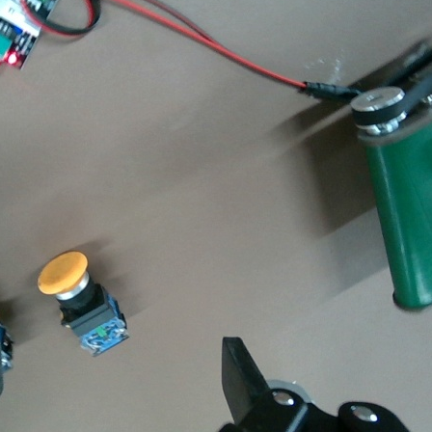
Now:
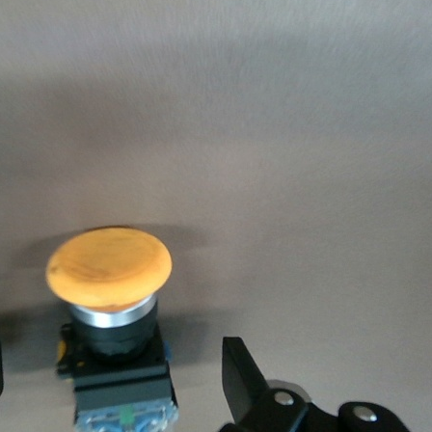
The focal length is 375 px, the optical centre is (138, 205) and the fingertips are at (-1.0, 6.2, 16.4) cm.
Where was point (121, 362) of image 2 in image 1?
[85, 310]
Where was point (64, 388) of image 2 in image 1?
[67, 330]
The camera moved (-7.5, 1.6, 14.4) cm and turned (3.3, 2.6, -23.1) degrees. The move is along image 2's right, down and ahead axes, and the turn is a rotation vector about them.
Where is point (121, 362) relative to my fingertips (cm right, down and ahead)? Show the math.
In image 1: (85, 310)
Lens distortion: small
Corrected for the turn = (85, 310) rotated by (-3.3, -2.6, 23.1) degrees = (25, 301)
Parallax in x = 25 − 121 = -96 px
Pixels from centre = 25 − 138 = -113 px
Depth = (focal length × move right − pixels from centre × move ahead) / parallax = (375 × (-7.5) − (-113) × 14.4) / (-96) = (-2812.5 − (-1627.2)) / (-96) = -1185.3 / (-96) = 12.3 cm
Right of the camera = (x − centre x) × depth / focal length = (121 − 138) × 12.3 / 375 = -0.6 cm
Down from the camera = (y − centre y) × depth / focal length = (362 − 205) × 12.3 / 375 = 5.1 cm
Offset = (right, down, depth) − fingertips = (-0.6, 5.1, 12.3) − (-1.0, 6.2, 16.4) = (0.4, -1.1, -4.1) cm
Between the fingers? maybe
